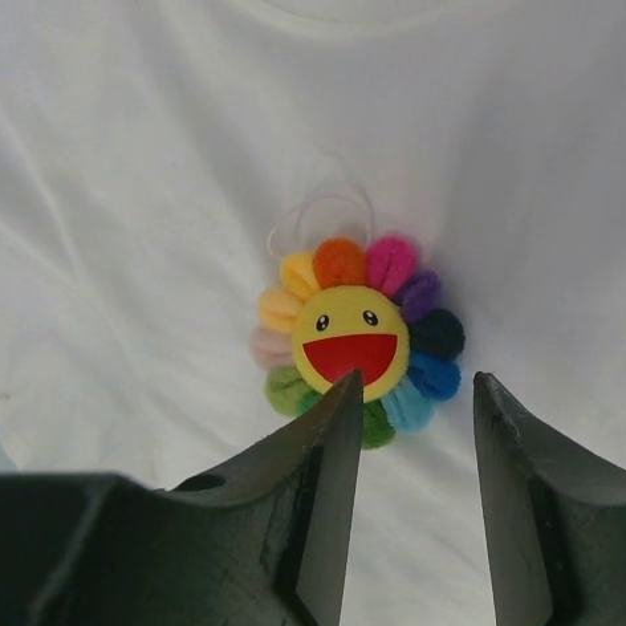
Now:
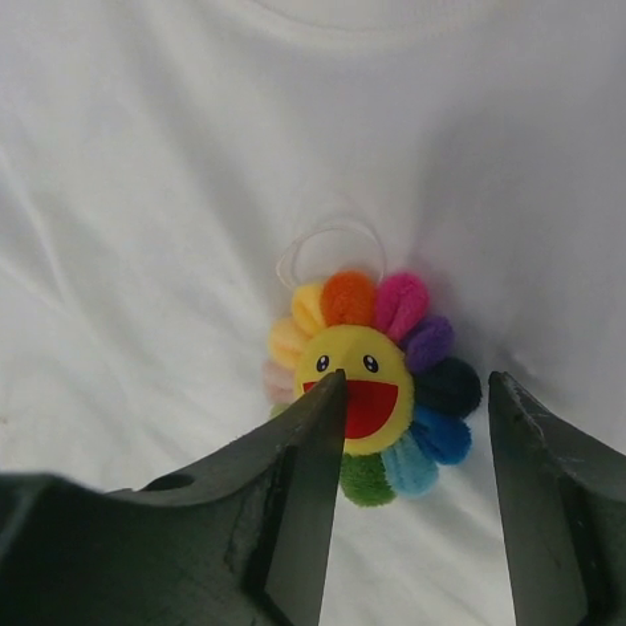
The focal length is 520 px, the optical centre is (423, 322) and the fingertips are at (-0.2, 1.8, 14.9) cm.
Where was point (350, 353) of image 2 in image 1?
[350, 310]
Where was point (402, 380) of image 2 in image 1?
[400, 330]
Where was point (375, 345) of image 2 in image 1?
[373, 301]
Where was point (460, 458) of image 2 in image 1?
[453, 393]
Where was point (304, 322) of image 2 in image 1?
[297, 288]
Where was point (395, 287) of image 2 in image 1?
[386, 248]
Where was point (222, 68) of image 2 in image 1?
[229, 57]
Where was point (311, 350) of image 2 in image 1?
[308, 312]
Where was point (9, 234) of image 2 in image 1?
[26, 213]
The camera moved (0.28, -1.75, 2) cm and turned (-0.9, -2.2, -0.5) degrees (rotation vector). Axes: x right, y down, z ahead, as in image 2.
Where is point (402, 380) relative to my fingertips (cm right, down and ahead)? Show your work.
Same point in image 1: (400, 330)
Lens distortion: small
Corrected for the turn = (400, 330) rotated by (0.9, 2.2, 0.5) degrees = (420, 322)
Disparity in y = 322 - 380 = -58 px
Pixels from centre = 322 - 322 = 0 px
Depth = (focal length × move down - pixels from centre × move ahead) / disparity = (520 × (-1.75) - 0 × 2) / (-58) = (-910 - 0) / (-58) = -910 / (-58) = 15.7 cm
Right of the camera = (x - centre x) × depth / focal length = (402 - 423) × 15.7 / 520 = -0.6 cm
Down from the camera = (y - centre y) × depth / focal length = (380 - 322) × 15.7 / 520 = 1.8 cm
From the fingertips = (right, down, depth) - fingertips = (-0.6, 1.8, 15.7) - (-0.2, 1.8, 14.9) = (-0.4, 0.0, 0.8) cm
Would the fingertips close on that exact spot? yes
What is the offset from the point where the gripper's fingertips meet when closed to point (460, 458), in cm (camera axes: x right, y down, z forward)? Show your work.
Same point in image 1: (453, 393)
Lens distortion: small
Corrected for the turn = (453, 393) rotated by (0.9, 2.2, 0.5) degrees = (472, 385)
Disparity in y = 385 - 458 = -73 px
Pixels from centre = 385 - 322 = 63 px
Depth = (focal length × move down - pixels from centre × move ahead) / disparity = (520 × (-1.75) - 63 × 2) / (-73) = (-910 - 126) / (-73) = -1036 / (-73) = 14.2 cm
Right of the camera = (x - centre x) × depth / focal length = (460 - 423) × 14.2 / 520 = 1.0 cm
Down from the camera = (y - centre y) × depth / focal length = (458 - 322) × 14.2 / 520 = 3.7 cm
From the fingertips = (right, down, depth) - fingertips = (1.0, 3.7, 14.2) - (-0.2, 1.8, 14.9) = (1.2, 1.9, -0.7) cm
Would the fingertips close on that exact spot? yes
